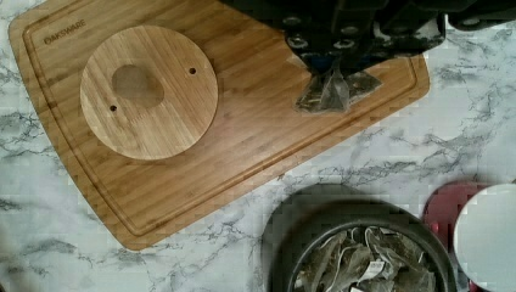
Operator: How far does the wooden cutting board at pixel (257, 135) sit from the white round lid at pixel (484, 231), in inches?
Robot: ~9.8 inches
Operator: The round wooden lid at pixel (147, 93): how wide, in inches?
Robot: ~5.5 inches
